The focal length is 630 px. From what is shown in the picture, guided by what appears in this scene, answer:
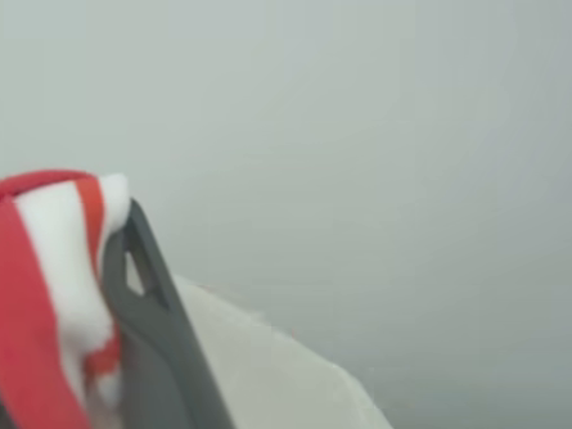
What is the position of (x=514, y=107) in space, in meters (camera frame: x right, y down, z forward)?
(0.135, -0.067, 0.436)

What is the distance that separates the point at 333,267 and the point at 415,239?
0.059m

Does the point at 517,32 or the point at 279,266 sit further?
the point at 279,266

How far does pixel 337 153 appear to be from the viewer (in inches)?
17.78

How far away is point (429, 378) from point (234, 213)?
193mm

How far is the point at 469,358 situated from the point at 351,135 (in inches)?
7.49

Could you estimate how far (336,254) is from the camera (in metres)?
0.482

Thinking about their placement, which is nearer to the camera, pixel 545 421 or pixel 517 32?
pixel 517 32

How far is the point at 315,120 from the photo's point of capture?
44.3 cm

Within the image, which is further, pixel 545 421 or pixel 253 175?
pixel 545 421

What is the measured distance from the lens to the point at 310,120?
0.443 metres

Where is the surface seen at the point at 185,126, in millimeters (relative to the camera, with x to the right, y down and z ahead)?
(-70, -63, 447)

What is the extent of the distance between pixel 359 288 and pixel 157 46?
0.229 m

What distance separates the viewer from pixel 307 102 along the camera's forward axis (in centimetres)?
43.8

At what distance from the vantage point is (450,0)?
0.413 metres

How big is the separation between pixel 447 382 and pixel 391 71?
240mm

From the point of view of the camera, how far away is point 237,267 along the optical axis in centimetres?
49.0

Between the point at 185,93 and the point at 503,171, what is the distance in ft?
0.691

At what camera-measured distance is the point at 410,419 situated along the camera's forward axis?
1.752ft

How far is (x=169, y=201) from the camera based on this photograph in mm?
470

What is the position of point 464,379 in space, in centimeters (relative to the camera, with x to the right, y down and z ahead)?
(12.6, 12.2, 51.6)
